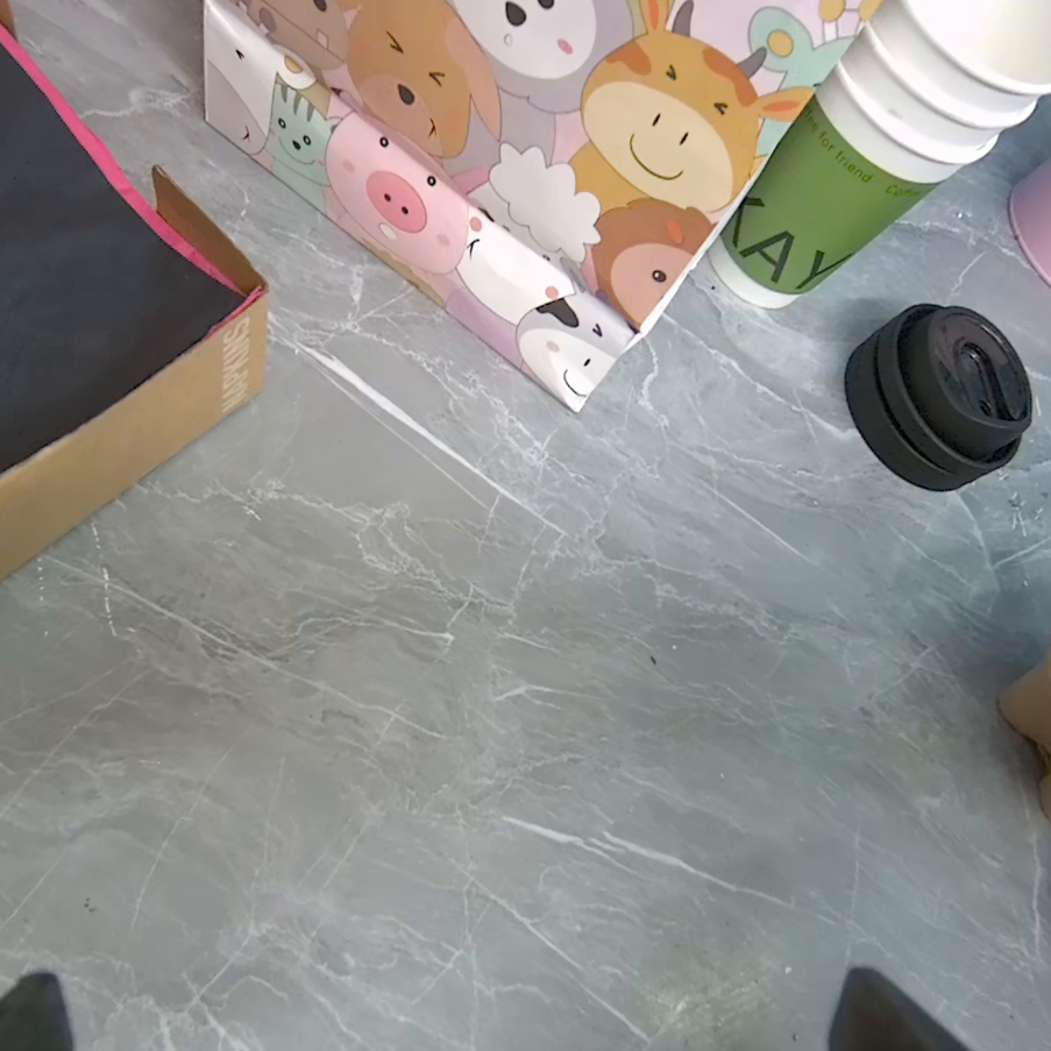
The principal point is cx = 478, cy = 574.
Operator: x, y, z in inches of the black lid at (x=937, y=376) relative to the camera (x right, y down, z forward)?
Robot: 9.1, -3.5, 14.9
